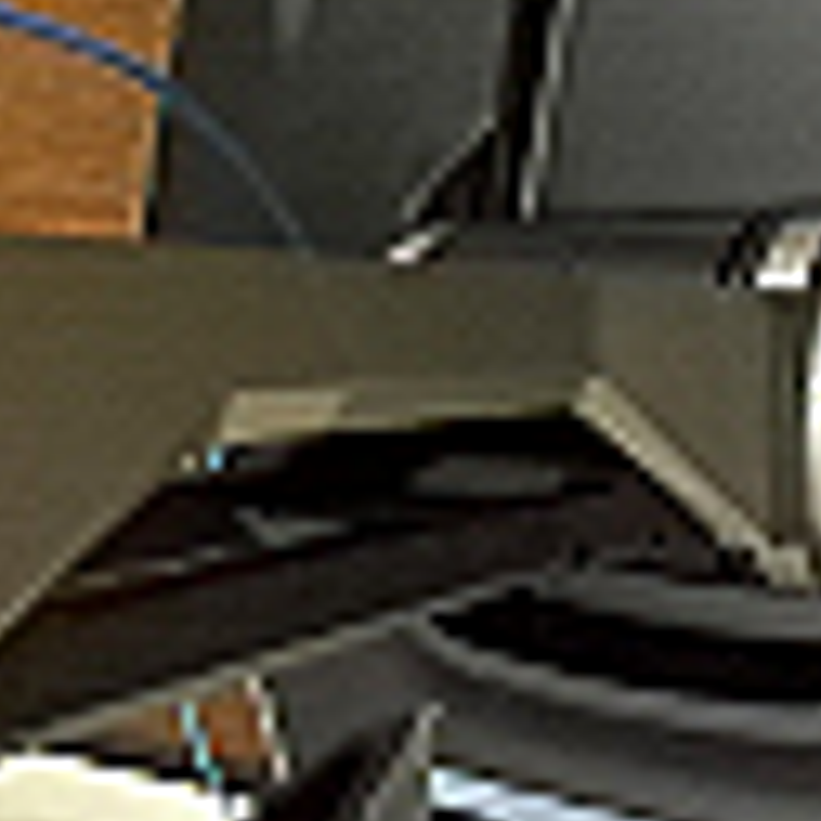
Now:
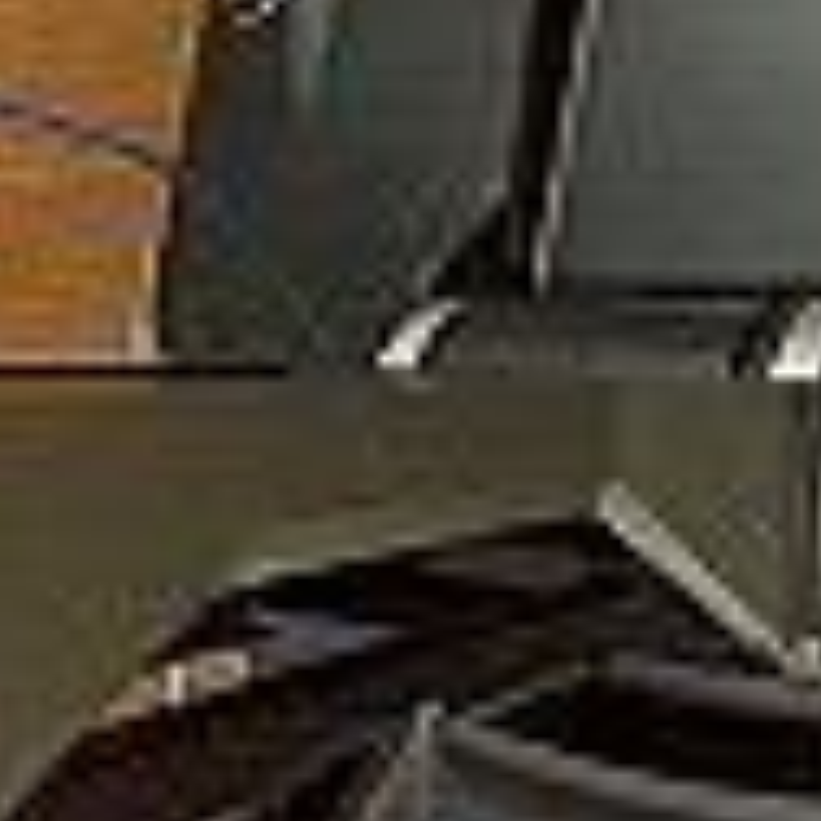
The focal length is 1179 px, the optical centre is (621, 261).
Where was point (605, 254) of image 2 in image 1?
[592, 181]
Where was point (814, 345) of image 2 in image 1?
[801, 250]
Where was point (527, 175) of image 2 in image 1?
[514, 103]
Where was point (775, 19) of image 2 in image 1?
out of view
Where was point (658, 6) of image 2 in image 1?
out of view
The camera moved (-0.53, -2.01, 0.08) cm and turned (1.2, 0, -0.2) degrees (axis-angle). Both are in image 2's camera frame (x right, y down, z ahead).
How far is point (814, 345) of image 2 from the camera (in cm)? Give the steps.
Match in image 1: (801, 250)
Lens distortion: small
With the camera's turn undone = (801, 250) rotated by (-1.2, 0, 0.2) degrees = (801, 275)
Shift in y = 275 - 345 = -70 px
Pixels from centre = 275 - 261 = 14 px
Depth = (focal length * move down - pixels from centre * move ahead) / shift = (1179 * (-2.01) - 14 * 0.08) / (-70) = (-2369.79 - 1.12) / (-70) = -2370.91 / (-70) = 33.9 cm
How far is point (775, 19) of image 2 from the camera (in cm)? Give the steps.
Match in image 1: out of view, so can't triangulate
Depth by eye ≈ 50.8 cm
